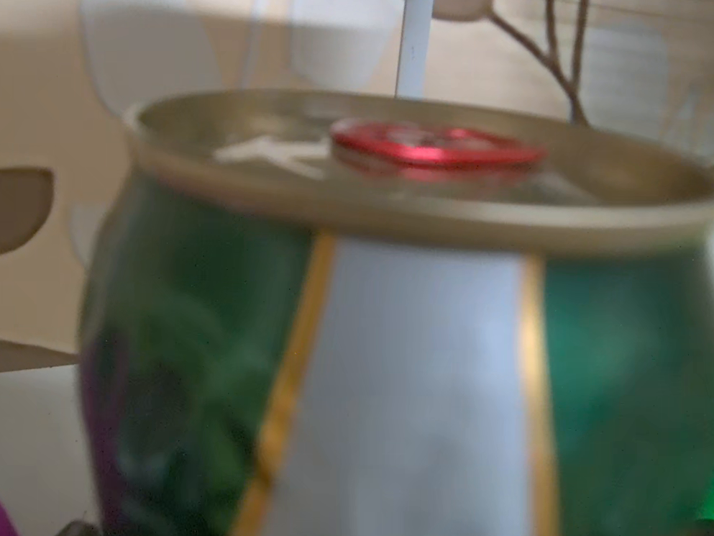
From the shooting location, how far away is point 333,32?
0.253m

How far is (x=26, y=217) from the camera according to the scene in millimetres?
253

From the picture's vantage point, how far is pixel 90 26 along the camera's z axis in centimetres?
22.8

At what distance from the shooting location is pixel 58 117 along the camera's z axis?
0.784 feet

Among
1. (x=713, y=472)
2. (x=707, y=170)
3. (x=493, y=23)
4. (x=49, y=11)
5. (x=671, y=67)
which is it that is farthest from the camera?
(x=713, y=472)

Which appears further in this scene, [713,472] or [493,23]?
[713,472]

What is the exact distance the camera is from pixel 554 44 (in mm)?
282

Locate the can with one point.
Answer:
[400, 413]

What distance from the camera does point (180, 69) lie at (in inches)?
9.59

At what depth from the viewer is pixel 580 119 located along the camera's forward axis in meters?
0.303

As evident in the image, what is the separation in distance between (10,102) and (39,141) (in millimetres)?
21

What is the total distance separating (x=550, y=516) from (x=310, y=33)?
227 millimetres

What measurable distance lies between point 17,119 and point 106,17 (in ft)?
0.225

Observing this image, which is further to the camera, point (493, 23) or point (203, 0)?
point (493, 23)

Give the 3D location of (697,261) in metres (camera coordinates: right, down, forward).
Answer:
(0.234, -0.004, 0.358)

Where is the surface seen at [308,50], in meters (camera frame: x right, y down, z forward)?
(-0.027, -0.107, 0.254)

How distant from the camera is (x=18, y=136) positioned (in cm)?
23.8

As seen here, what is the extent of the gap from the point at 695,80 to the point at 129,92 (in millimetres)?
328
